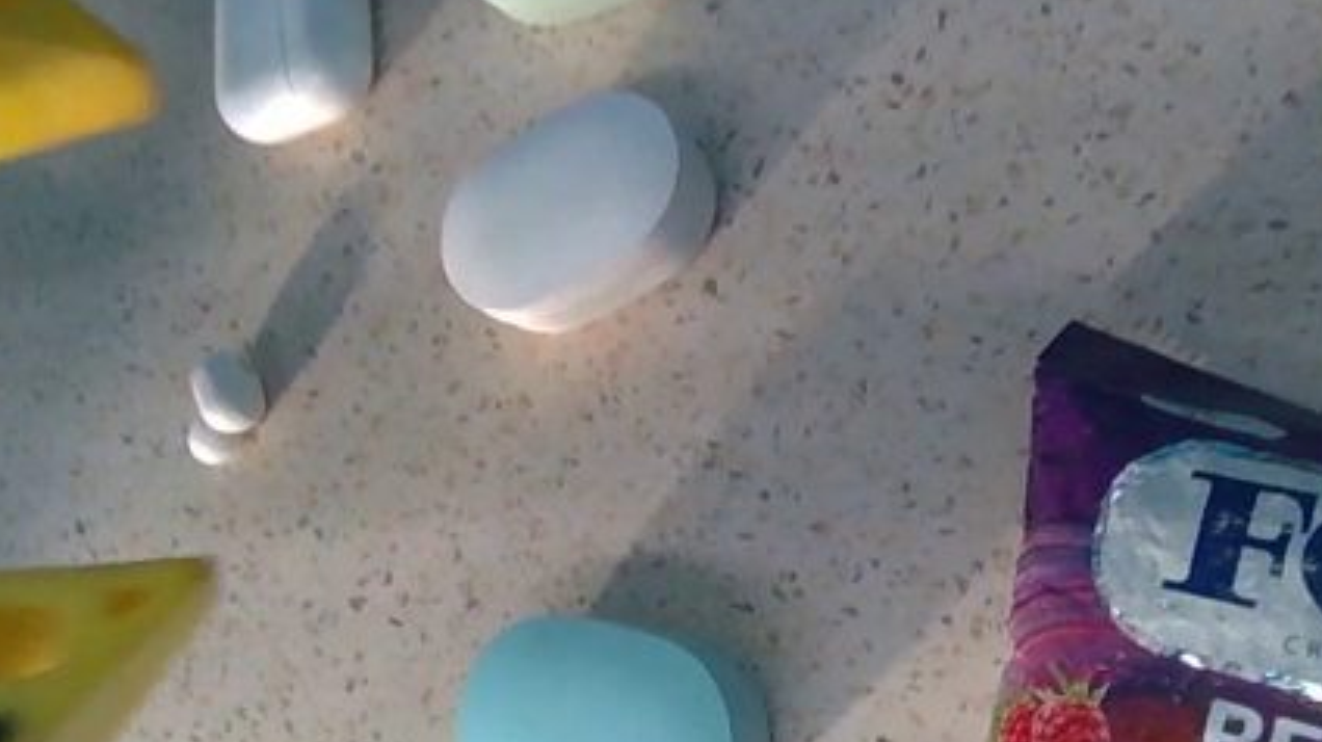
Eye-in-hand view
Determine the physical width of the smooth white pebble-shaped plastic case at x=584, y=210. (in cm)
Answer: 5.9
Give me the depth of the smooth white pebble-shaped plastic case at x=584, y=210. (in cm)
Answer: 24.8
